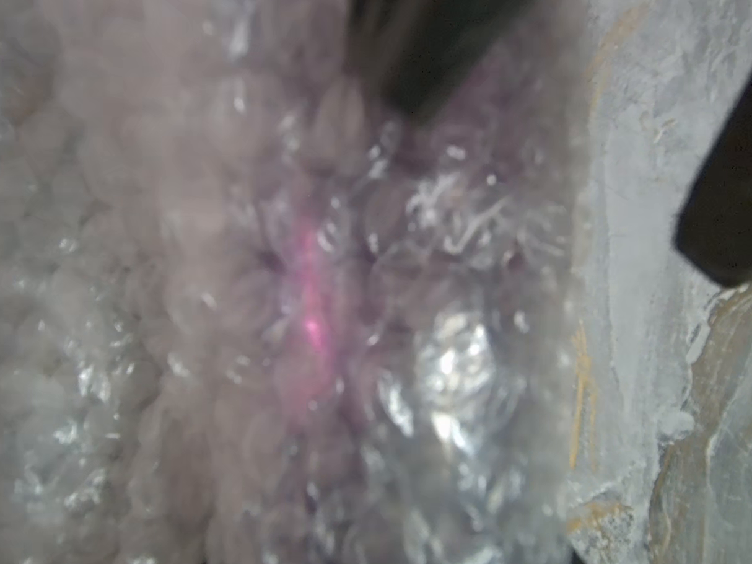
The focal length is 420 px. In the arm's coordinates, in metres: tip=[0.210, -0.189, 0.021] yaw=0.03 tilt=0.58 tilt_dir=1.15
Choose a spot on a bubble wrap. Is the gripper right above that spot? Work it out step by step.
Bubble wrap: at (104, 237)
Where the gripper would land: (378, 494)
Gap right in the picture ≈ -0.061 m
Gap up in the picture ≈ 0.059 m
Picture right, in the arm's axes = (cos(yaw), sin(yaw)) = (cos(0.03), sin(0.03)) = (1.000, 0.030)
Picture up, in the arm's axes = (-sin(yaw), cos(yaw)) = (-0.030, 1.000)
Move = gap right × picture right + gap up × picture up = -0.061 × (1.000, 0.030) + 0.059 × (-0.030, 1.000) = (-0.063, 0.057) m
Goal = tip + move = (0.210, -0.189) + (-0.063, 0.057) = (0.147, -0.132) m
Distance to move = √((-0.063)² + 0.057²) = 0.085 m
Lined up (within 0.02 m)? 0.085 ≥ 0.02, so no
